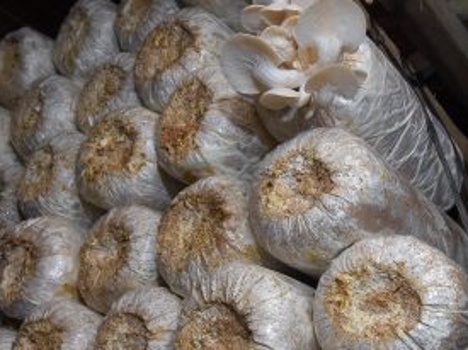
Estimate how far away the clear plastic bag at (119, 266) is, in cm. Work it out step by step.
Edge pixels: (107, 212), (107, 311)
True span ≈ 9.9 cm
Span in the image = 311 - 212 = 99 px
Focal length ≈ 660 px
Distance from the camera = focal length · true span / span in the image = 660 · 9.9 / 99 = 66.0 cm
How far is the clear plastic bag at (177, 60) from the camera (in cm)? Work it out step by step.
Edge pixels: (139, 98), (223, 23)
True span ≈ 11.9 cm
Span in the image = √((223 - 139)² + (98 - 23)²) = 113 px
Distance from the camera = focal length · true span / span in the image = 660 · 11.9 / 113 = 69.5 cm
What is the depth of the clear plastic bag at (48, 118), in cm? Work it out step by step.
Edge pixels: (69, 78), (23, 161)
True span ≈ 12.0 cm
Span in the image = √((69 - 23)² + (161 - 78)²) = 95 px
Distance from the camera = focal length · true span / span in the image = 660 · 12.0 / 95 = 83.4 cm
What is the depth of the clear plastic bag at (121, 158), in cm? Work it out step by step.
Edge pixels: (127, 108), (127, 205)
True span ≈ 10.2 cm
Span in the image = 205 - 108 = 97 px
Distance from the camera = focal length · true span / span in the image = 660 · 10.2 / 97 = 69.4 cm
